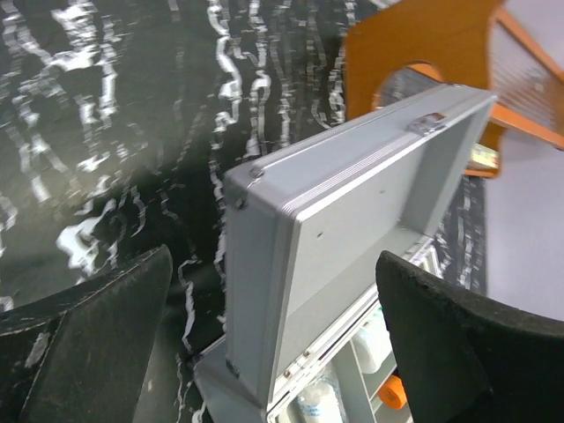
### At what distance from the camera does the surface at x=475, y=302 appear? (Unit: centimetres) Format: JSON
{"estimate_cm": 8.9}

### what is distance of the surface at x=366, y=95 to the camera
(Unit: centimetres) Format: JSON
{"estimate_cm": 44.5}

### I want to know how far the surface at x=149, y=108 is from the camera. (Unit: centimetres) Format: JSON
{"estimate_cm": 29.4}

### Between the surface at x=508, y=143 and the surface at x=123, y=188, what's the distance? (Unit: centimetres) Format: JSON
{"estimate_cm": 86.2}

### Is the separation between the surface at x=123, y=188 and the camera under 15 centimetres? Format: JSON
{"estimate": false}

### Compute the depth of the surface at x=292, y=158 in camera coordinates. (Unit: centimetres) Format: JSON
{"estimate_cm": 15.9}

